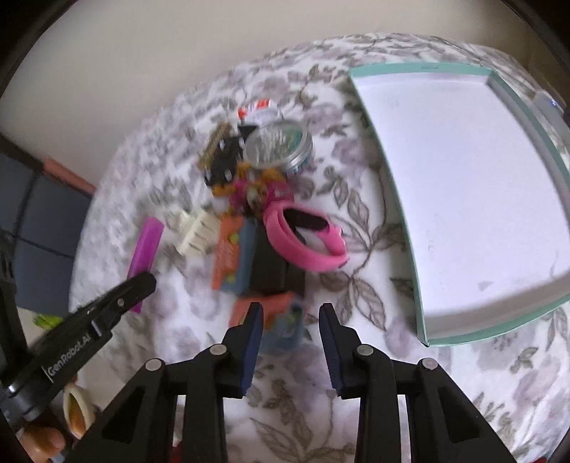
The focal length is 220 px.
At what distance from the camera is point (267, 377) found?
0.537 feet

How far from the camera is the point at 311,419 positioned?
0.458 ft

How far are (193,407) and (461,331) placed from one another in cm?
17.0

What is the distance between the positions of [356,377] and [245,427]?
0.536 feet

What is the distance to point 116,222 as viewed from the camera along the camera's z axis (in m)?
0.352

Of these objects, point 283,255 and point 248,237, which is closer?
point 283,255

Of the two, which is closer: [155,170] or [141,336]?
[141,336]

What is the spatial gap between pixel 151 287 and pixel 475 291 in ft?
0.809

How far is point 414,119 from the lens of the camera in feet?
0.565

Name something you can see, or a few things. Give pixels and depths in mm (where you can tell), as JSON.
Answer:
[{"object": "orange-and-blue block", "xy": [281, 316]}, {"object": "black box", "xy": [272, 263], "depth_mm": 148}, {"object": "pink band", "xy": [306, 242]}, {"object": "clear lid", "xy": [280, 146]}, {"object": "teal-rimmed tray", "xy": [457, 208], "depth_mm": 139}]

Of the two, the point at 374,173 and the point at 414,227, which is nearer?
the point at 414,227

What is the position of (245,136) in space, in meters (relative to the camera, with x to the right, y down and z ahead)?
(-0.050, -0.132, 0.226)

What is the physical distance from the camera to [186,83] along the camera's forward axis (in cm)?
42.3

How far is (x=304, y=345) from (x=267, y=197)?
12.2 cm

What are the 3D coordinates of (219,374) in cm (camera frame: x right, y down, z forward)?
(-2.6, 4.5, 6.9)

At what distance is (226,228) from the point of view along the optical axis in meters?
0.196

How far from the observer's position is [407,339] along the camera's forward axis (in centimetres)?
13.4

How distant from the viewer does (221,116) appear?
0.300m
